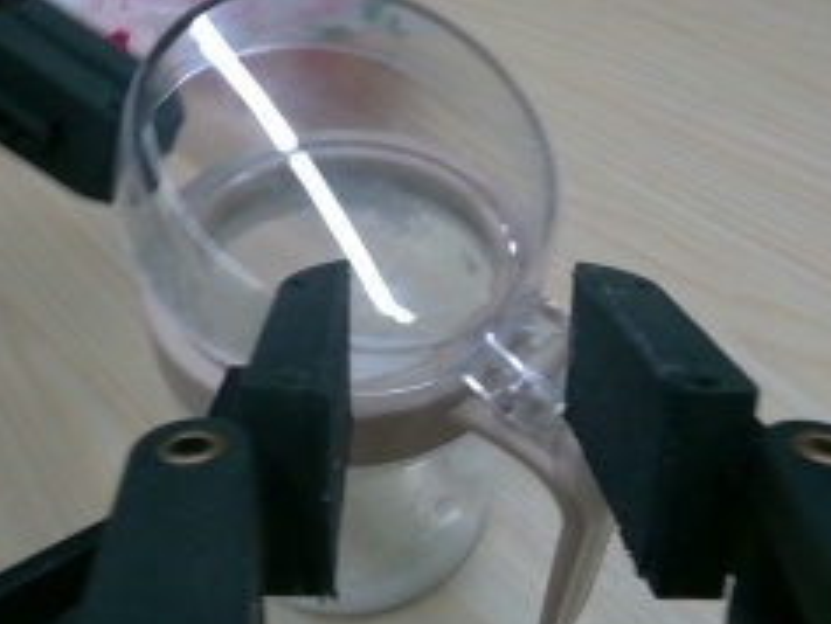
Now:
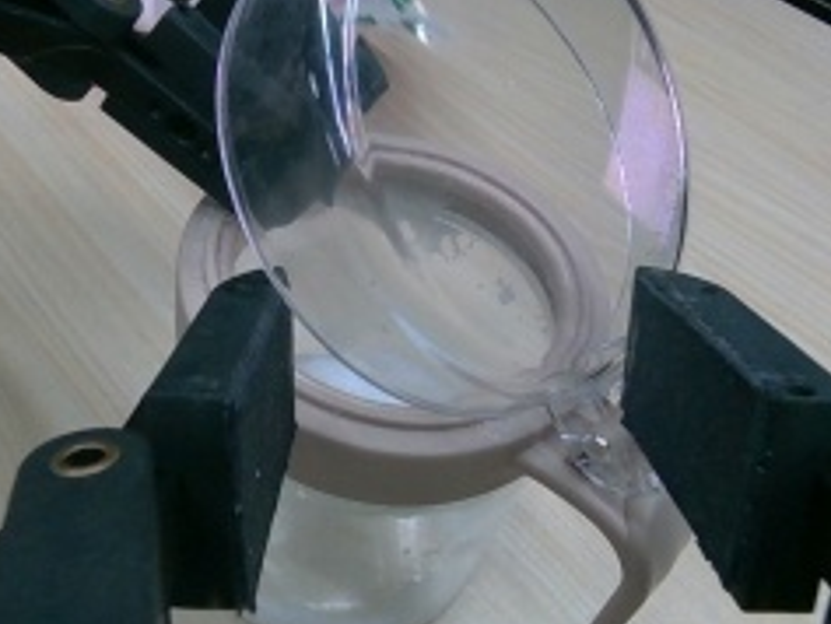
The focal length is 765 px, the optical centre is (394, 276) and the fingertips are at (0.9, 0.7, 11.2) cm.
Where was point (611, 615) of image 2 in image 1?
[563, 559]
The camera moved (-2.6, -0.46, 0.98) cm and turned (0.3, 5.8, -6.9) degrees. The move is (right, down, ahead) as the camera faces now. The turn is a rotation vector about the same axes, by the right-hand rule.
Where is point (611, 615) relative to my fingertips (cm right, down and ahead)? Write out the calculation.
Match in image 1: (563, 559)
Lens distortion: small
Without the rotation = (563, 559) rotated by (-0.3, -5.8, 6.9) degrees = (449, 573)
Shift in x = 449 − 611 = -162 px
Pixels from centre = 449 − 394 = 55 px
Depth = (focal length × move right − pixels from centre × move ahead) / shift = (765 × (-2.6) − 55 × 0.98) / (-162) = (-1989 − 53.9) / (-162) = -2042.9 / (-162) = 12.6 cm
Right of the camera = (x − centre x) × depth / focal length = (611 − 394) × 12.6 / 765 = 3.6 cm
Down from the camera = (y − centre y) × depth / focal length = (615 − 276) × 12.6 / 765 = 5.6 cm
Offset = (right, down, depth) − fingertips = (3.6, 5.6, 12.6) − (0.9, 0.7, 11.2) = (2.7, 4.9, 1.4) cm
Would the fingertips close on that exact spot? no
